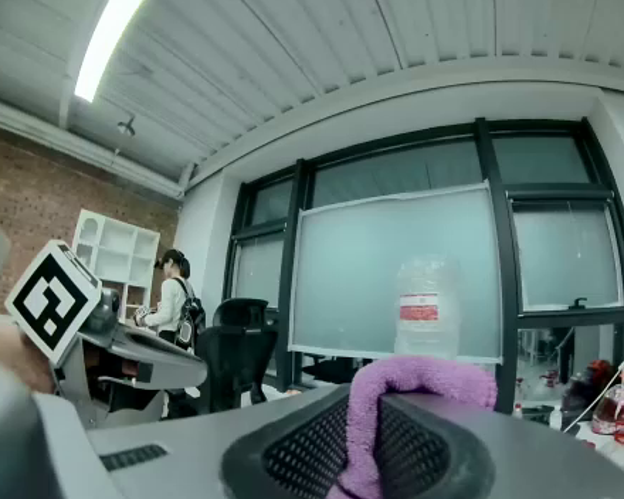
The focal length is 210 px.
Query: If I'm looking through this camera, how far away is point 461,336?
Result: 40.7 inches.
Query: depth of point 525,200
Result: 36.9 inches.
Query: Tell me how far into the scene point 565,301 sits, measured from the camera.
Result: 26.8 inches.
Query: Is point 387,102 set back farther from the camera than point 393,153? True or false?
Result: False.
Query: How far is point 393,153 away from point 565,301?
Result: 68.4 inches.
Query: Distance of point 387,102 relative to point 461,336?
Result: 69.6 inches.
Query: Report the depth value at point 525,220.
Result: 37.7 inches.
